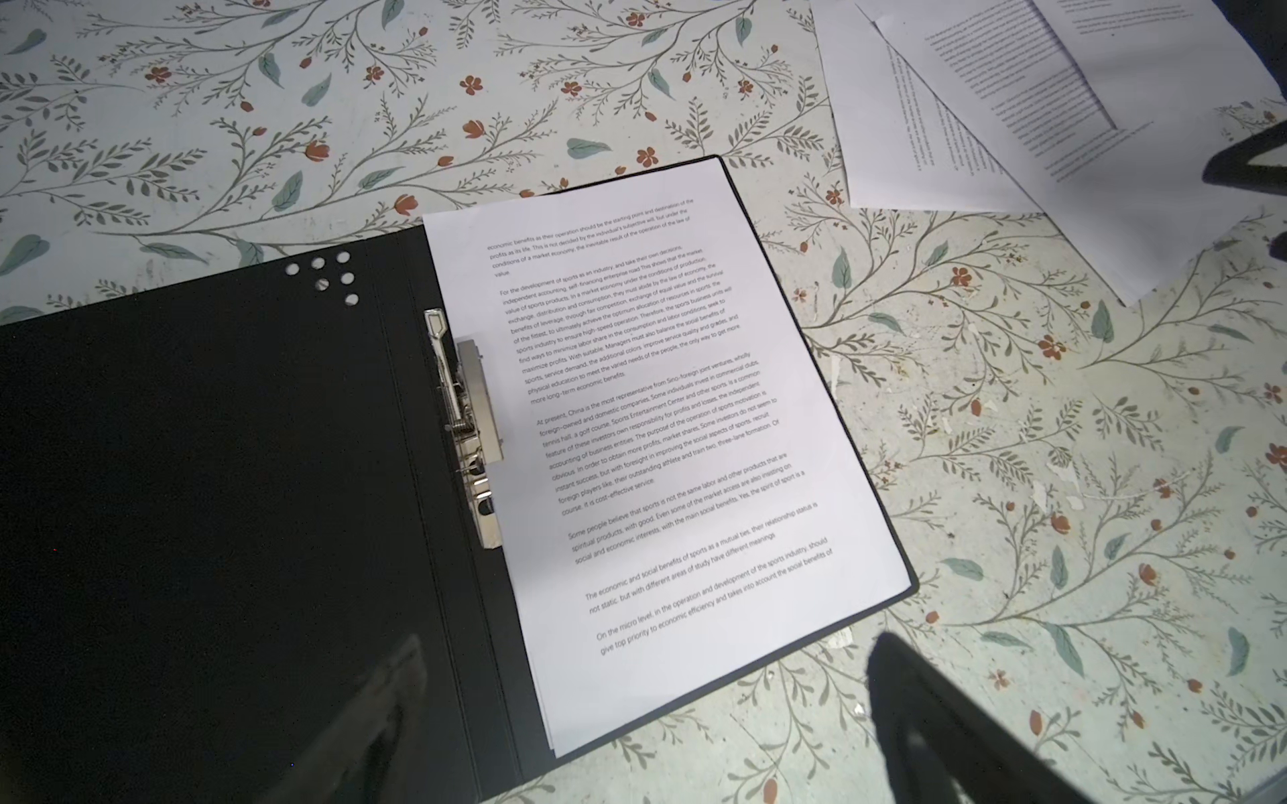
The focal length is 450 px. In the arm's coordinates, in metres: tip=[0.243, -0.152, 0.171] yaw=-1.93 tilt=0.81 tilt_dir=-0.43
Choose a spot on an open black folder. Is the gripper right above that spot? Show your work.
Open black folder: pixel (209, 486)
Going straight down, the gripper lands at: (618, 609)
Gap right in the picture ≈ -0.220 m
Gap up in the picture ≈ 0.060 m
Picture right, in the arm's axes = (cos(yaw), sin(yaw)) = (cos(-1.93), sin(-1.93)) = (-0.352, -0.936)
Picture up, in the arm's axes = (-sin(yaw), cos(yaw)) = (0.936, -0.352)
Move = gap right × picture right + gap up × picture up = -0.220 × (-0.352, -0.936) + 0.060 × (0.936, -0.352) = (0.134, 0.185) m
Goal = tip + move = (0.243, -0.152) + (0.134, 0.185) = (0.377, 0.033) m
Length of the move = √(0.134² + 0.185²) = 0.228 m
Lined up (within 0.02 m)? 0.228 ≥ 0.02, so no
